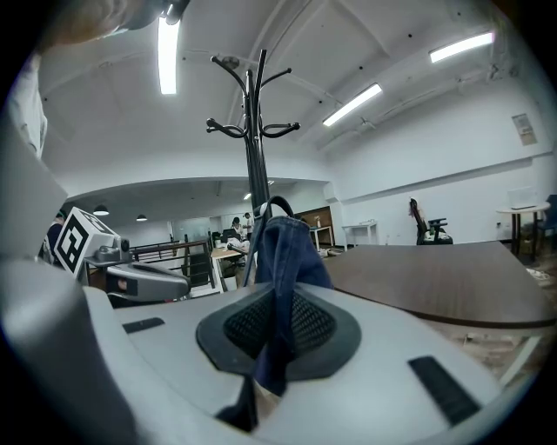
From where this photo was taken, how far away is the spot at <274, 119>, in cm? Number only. 255.8
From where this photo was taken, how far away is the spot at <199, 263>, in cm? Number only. 215.3
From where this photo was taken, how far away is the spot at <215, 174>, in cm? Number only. 229.7
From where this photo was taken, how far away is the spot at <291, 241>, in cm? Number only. 9.8
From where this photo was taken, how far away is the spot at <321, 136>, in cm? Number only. 327.5
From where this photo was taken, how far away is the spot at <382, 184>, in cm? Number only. 262.4
